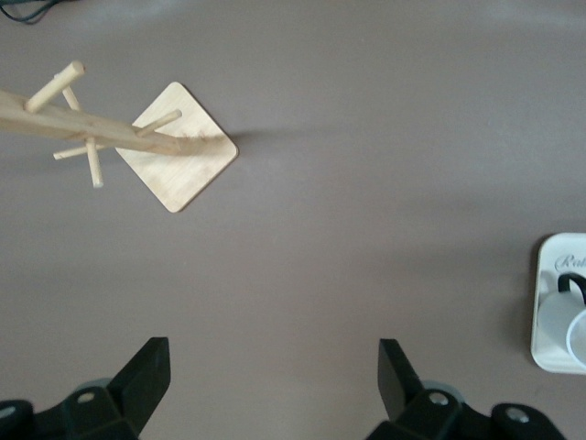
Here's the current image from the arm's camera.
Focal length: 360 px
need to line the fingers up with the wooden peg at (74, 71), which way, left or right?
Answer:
Left, judging by the image.
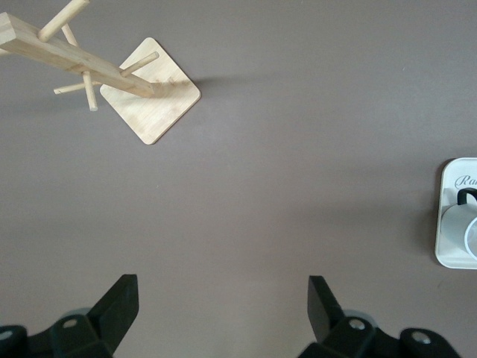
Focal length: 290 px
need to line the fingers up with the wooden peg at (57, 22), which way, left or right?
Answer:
Left, judging by the image.
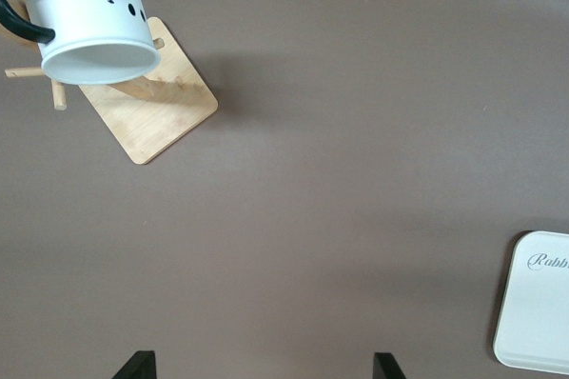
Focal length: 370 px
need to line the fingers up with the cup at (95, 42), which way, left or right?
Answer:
Left, judging by the image.
